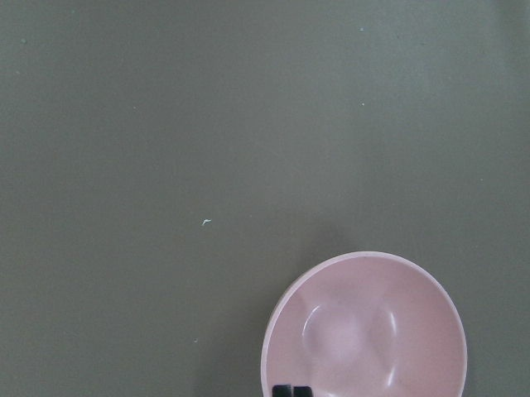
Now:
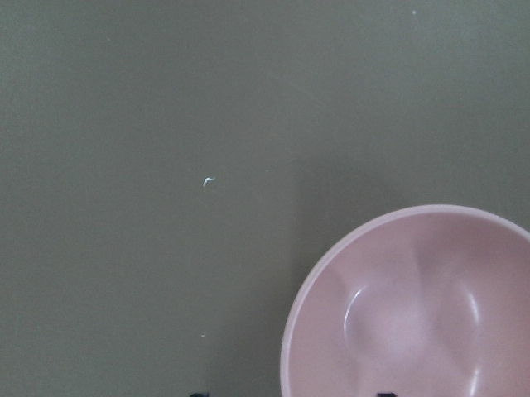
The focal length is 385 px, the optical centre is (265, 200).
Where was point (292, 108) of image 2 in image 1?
[272, 170]
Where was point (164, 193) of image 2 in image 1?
[171, 230]
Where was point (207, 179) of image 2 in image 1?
[205, 221]
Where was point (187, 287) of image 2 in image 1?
[185, 303]
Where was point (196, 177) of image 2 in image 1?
[197, 218]
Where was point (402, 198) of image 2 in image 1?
[348, 241]
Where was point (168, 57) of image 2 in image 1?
[179, 125]
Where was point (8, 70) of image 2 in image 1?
[48, 126]
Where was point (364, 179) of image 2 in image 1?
[322, 225]
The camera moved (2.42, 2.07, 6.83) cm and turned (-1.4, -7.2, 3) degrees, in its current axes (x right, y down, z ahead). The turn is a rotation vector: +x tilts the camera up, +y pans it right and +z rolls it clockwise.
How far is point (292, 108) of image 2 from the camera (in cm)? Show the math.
Same point in image 1: (272, 170)
Lens distortion: small
Corrected for the turn = (272, 170) rotated by (1.4, 7.2, -3) degrees = (319, 159)
Disparity in y = 159 - 108 = 51 px
Pixels from centre = 159 - 200 = -41 px
Depth = (focal length * move down - pixels from centre * move ahead) / disparity = (385 * 2.07 - (-41) * 6.83) / 51 = (796.95 - (-280.03)) / 51 = 1076.98 / 51 = 21.1 cm
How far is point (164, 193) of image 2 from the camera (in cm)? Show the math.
Same point in image 1: (171, 230)
Lens distortion: small
Corrected for the turn = (171, 230) rotated by (1.4, 7.2, -3) degrees = (222, 224)
Disparity in x = 222 - 164 = 58 px
Pixels from centre = 222 - 265 = -43 px
Depth = (focal length * move right - pixels from centre * move ahead) / disparity = (385 * 2.42 - (-43) * 6.83) / 58 = (931.7 - (-293.69)) / 58 = 1225.39 / 58 = 21.1 cm
